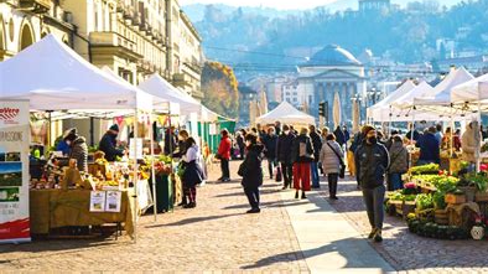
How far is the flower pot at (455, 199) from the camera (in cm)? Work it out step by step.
Endpoints: (444, 199), (465, 198)
Physical size ≈ 35.6 cm
Apparent size = sqrt((465 - 444)^2 + (199 - 198)^2) = 21 px
Focal length ≈ 980 px
Depth = focal length * physical size / apparent size = 980 * 35.6 / 21 = 1661.3 cm
